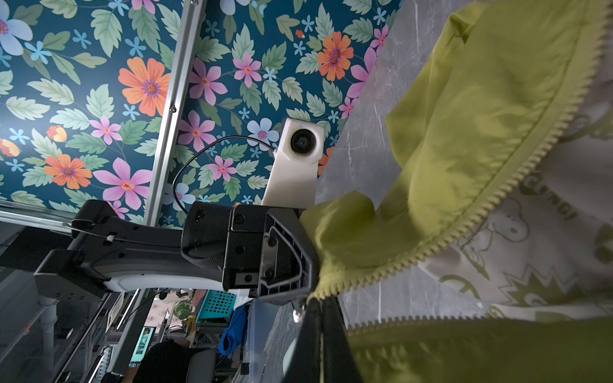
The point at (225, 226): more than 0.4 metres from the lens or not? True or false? False
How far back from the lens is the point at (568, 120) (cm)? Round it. 10 centimetres
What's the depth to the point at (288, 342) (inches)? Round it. 20 inches
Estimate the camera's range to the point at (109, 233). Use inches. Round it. 10 inches
